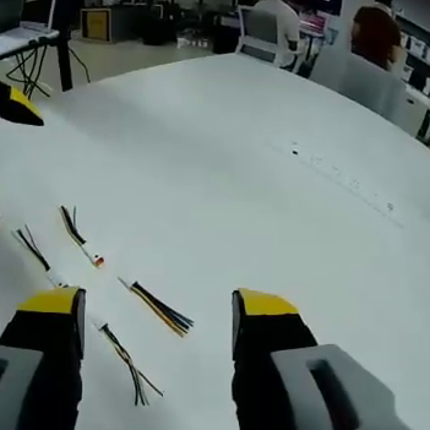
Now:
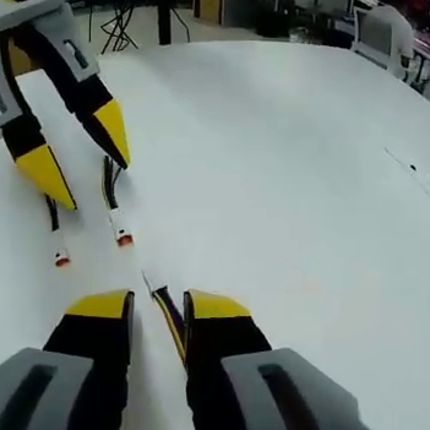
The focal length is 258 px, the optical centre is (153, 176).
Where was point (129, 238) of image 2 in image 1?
[101, 259]
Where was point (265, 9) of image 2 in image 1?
[151, 18]
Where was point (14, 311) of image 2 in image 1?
hidden
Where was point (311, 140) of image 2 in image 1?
[207, 154]
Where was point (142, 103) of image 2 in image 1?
[70, 153]
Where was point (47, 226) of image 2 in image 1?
[40, 268]
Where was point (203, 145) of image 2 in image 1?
[127, 180]
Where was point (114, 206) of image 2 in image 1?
[83, 241]
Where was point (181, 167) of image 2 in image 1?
[117, 201]
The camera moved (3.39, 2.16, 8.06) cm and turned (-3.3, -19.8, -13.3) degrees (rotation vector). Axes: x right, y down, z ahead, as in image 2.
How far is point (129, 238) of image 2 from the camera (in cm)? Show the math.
Same point in image 1: (101, 259)
Lens distortion: too large to triangulate
Depth ≈ 16.9 cm
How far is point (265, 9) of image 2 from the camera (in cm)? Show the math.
Same point in image 1: (151, 18)
Lens distortion: too large to triangulate
Depth ≈ 352.7 cm
